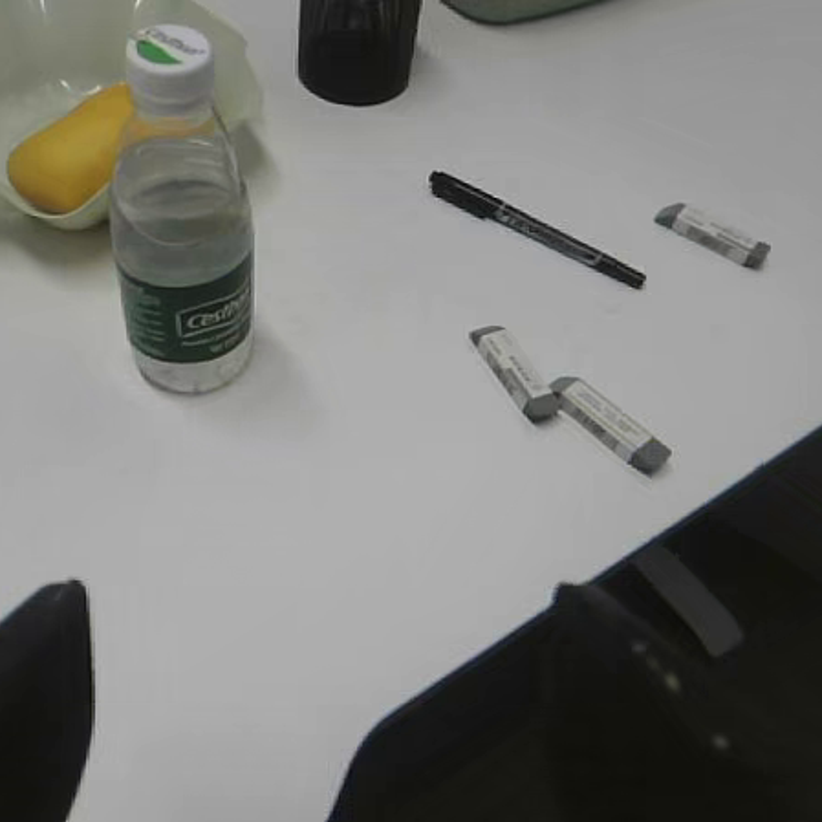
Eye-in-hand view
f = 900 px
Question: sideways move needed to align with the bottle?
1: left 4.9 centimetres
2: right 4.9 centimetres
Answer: 1

